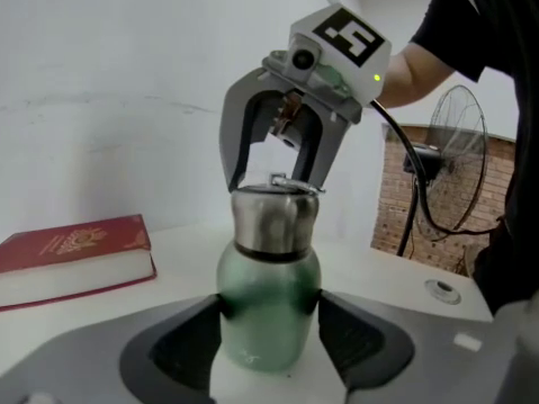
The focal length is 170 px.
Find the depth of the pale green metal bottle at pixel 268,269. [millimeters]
Roughly 77 mm.
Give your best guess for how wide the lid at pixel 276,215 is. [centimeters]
Roughly 4.2 cm.
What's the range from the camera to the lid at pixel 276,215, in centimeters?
Roughly 7.4 cm.
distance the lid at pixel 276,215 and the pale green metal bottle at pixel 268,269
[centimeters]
Roughly 2.6 cm.
